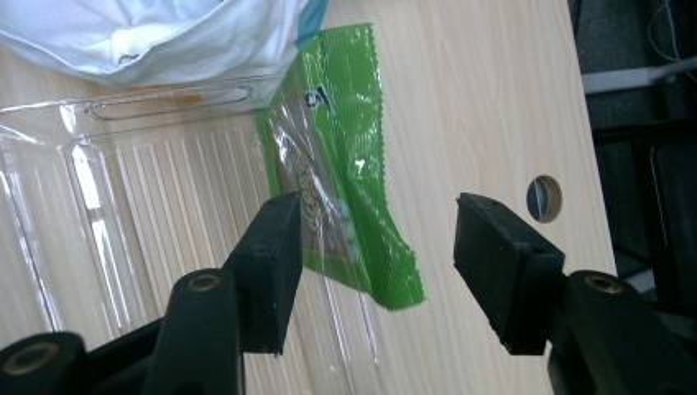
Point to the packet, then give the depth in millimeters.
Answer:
(337, 180), 147 millimeters

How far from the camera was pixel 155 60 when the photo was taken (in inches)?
6.45

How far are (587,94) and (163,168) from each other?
1.406m

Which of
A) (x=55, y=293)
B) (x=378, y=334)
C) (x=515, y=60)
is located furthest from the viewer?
(x=515, y=60)

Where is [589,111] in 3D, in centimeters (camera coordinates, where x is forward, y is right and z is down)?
(124.0, 84.4, -30.1)

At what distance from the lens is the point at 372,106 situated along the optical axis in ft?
0.476

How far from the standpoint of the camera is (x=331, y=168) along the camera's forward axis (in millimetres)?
146

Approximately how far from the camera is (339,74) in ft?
0.470

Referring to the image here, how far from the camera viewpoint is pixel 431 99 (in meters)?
0.323

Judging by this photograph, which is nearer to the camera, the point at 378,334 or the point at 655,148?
the point at 378,334

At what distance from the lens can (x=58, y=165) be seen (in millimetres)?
231

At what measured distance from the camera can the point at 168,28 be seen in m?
0.189

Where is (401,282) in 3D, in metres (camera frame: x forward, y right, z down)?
(0.140, 0.021, 0.033)

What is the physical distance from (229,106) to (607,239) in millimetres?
415

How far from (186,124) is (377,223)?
18.2cm

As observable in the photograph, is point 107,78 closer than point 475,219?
No

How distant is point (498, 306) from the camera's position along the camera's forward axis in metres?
0.079

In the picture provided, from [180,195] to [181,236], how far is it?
0.029 meters
